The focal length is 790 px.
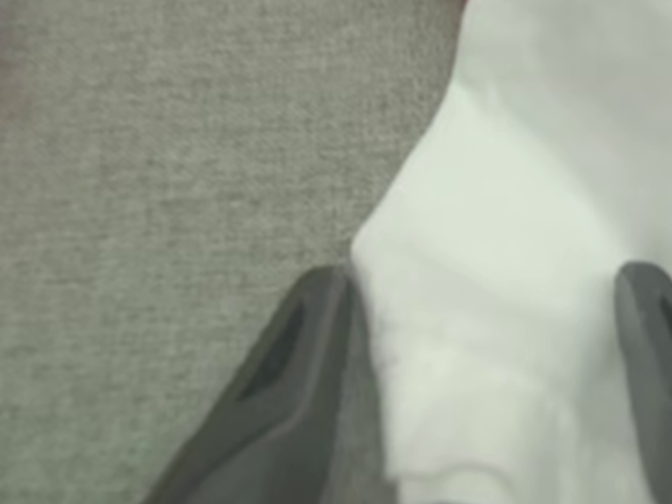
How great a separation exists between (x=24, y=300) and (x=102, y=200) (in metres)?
0.017

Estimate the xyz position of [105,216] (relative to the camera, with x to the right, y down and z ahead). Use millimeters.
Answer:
(-31, -5, 119)

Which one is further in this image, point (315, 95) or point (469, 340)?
point (315, 95)

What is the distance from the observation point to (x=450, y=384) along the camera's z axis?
0.093 metres

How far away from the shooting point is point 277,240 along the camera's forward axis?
111 mm

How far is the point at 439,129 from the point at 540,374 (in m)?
0.039

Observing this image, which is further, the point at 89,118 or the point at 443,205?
the point at 89,118

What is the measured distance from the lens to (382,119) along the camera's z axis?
11.7cm

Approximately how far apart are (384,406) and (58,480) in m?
0.039

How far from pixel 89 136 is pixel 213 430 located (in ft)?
0.206

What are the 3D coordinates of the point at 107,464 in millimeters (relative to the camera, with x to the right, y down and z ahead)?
(-26, 25, 101)

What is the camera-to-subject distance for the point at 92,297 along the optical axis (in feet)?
0.370

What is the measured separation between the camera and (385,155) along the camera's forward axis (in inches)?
4.47

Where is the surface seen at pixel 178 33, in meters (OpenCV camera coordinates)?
(-0.025, -0.035, 0.135)

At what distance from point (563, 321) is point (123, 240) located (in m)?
0.061

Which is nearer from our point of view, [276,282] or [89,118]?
[276,282]

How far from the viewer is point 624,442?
85 millimetres

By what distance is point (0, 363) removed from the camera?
111 mm

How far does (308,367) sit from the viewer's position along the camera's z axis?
0.087 meters

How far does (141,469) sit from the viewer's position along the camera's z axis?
99 mm

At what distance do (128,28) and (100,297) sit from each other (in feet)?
0.163
